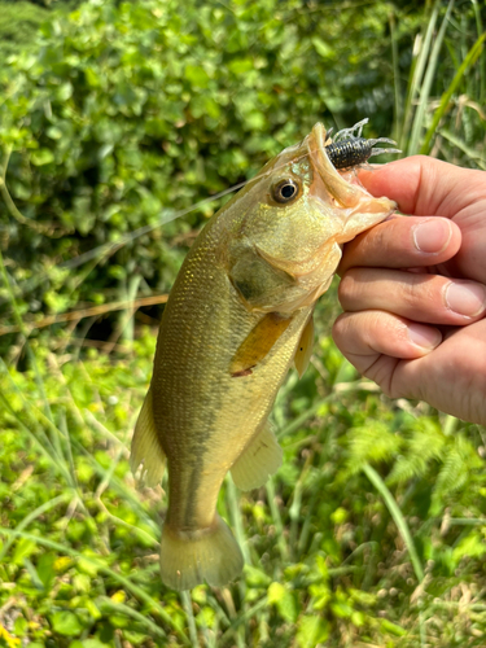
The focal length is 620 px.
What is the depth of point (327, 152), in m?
0.226
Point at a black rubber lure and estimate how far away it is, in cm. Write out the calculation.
Pixel: (354, 147)
Endpoints: (325, 150), (394, 141)
Size in the image = sqrt((394 - 325)^2 + (150 - 141)^2) = 70 px
Physical size: about 2.5 cm
Depth = focal length * physical size / size in the image = 620 * 2.5 / 70 = 22.1 cm
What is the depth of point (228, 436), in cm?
26.1
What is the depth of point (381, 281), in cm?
25.3
